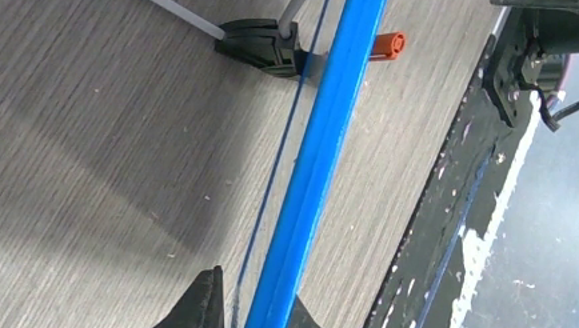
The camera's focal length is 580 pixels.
Question: What distance separates the surface at (520,130) from the surface at (231,28)? In centimeters, please. A rough figure will do. Answer in JSON.
Answer: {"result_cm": 37}

Question: For this image, determine the depth of the surface at (6,250). In centimeters, please. A rough figure will do. Answer in JSON.
Answer: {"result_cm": 21}

Question: Along the viewing direction, how far away is the surface at (240,62)? In centimeters, please. A rough figure will do. Answer in JSON.
Answer: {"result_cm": 30}

Question: camera to the surface at (88,195) distance pls
In centimeters, please. A rough figure will do. Answer in JSON.
Answer: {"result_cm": 24}

Question: please estimate depth for the surface at (0,272)
In centimeters, please. A rough figure will do. Answer in JSON.
Answer: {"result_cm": 21}

Question: What's the depth of the surface at (520,130) in this frame? In centimeters, please. A rough figure will do. Answer in JSON.
Answer: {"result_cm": 56}

Question: Find the depth of the surface at (354,243). In centimeters, please. A rough figure will do. Answer in JSON.
Answer: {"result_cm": 38}

Question: The surface at (231,28) is how far from the camera? In centimeters, please. A rough figure will do. Answer in JSON.
Answer: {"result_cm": 29}

